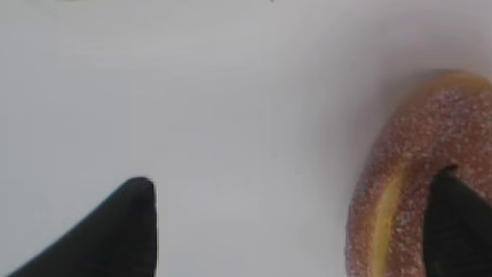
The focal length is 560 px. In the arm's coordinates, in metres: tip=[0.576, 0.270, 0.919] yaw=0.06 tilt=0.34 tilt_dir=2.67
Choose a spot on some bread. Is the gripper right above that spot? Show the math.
Bread: pixel (457, 121)
Spot straight below the gripper: (380, 76)
Error right in the image ≈ 0.035 m
Error up in the image ≈ -0.006 m
Image right, in the arm's axes = (cos(yaw), sin(yaw)) = (cos(0.06), sin(0.06)) = (0.998, 0.060)
Image up, in the arm's axes = (-sin(yaw), cos(yaw)) = (-0.060, 0.998)
Move = error right × image right + error up × image up = 0.035 × (0.998, 0.060) + (-0.006) × (-0.060, 0.998) = (0.035, -0.004) m
New position = tip + move = (0.576, 0.270) + (0.035, -0.004) = (0.611, 0.266) m
Distance to move = √(0.035² + (-0.004)²) = 0.035 m
Lined up (within 0.02 m)? 0.035 ≥ 0.02, so no
